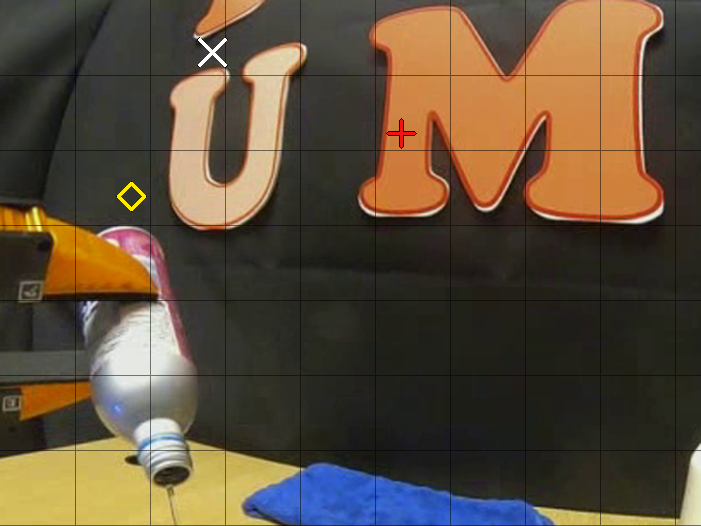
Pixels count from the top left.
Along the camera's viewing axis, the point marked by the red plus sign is 66.8 cm out.
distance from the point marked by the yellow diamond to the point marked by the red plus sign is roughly 57.2 cm
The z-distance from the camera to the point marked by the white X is 90.4 cm.
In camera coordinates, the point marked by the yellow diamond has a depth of 98.0 cm.
